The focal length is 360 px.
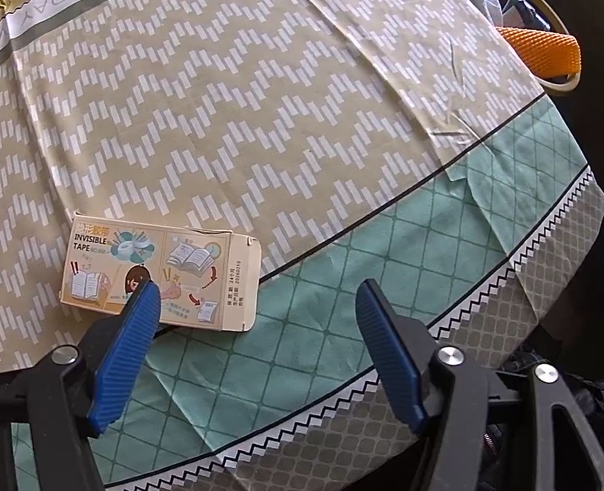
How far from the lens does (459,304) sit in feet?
0.737

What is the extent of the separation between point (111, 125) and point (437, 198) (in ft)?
0.757

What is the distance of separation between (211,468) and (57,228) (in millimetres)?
186

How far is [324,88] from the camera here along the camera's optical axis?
0.759 feet

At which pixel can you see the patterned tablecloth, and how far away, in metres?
[202,79], 0.220 metres

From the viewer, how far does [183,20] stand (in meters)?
0.225

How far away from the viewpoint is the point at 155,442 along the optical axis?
0.186m

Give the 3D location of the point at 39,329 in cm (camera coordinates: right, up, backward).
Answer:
(-16.9, -6.3, -18.3)

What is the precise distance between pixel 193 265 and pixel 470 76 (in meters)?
0.263

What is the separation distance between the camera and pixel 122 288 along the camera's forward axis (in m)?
0.181

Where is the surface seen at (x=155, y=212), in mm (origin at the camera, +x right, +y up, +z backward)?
(-90, 19, -205)

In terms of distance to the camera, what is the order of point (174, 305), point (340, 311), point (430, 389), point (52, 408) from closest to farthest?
point (52, 408), point (430, 389), point (174, 305), point (340, 311)

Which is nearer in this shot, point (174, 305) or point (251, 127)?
point (174, 305)

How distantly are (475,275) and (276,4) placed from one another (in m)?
0.258

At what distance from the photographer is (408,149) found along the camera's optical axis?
23.4 cm

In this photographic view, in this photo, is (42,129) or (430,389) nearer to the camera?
(430,389)

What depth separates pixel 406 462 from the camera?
204mm

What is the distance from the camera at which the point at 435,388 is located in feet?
0.253
